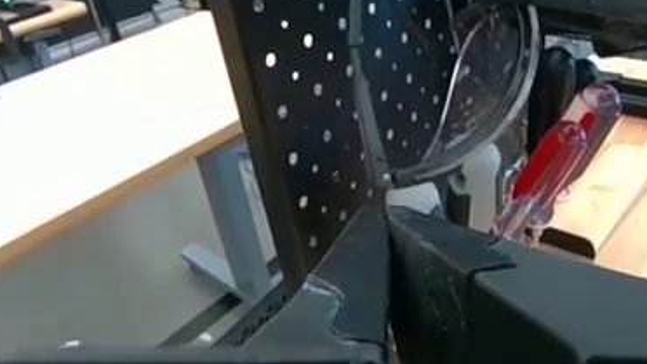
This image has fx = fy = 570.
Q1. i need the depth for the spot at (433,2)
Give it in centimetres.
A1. about 32.7 centimetres

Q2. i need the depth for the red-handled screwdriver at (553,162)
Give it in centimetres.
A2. about 33.2 centimetres

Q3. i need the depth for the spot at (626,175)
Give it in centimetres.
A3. about 62.0 centimetres

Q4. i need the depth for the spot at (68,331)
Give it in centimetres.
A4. about 183.9 centimetres

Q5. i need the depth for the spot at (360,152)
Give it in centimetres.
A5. about 30.7 centimetres

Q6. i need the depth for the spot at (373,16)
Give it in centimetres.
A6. about 29.0 centimetres

